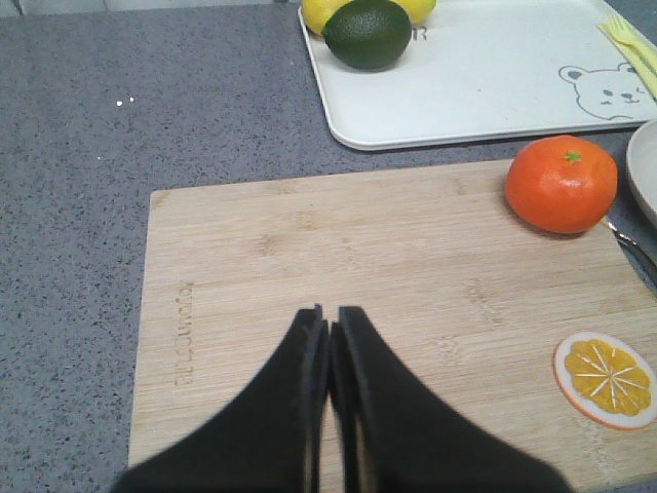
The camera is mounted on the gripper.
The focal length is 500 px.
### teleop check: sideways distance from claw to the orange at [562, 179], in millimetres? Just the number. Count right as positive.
158

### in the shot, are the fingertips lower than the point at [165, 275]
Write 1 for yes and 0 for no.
1

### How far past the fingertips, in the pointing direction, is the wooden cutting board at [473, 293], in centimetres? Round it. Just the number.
20

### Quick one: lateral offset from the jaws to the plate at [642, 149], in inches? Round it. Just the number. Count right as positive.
11

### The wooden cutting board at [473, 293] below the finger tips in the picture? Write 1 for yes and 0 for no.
0

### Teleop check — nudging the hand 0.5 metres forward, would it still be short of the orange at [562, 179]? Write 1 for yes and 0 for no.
0

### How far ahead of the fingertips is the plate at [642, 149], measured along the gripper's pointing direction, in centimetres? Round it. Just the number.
34

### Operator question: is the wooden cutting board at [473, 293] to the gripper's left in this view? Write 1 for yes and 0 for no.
0

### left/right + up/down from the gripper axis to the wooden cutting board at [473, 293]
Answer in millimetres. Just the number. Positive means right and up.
[97, -85]

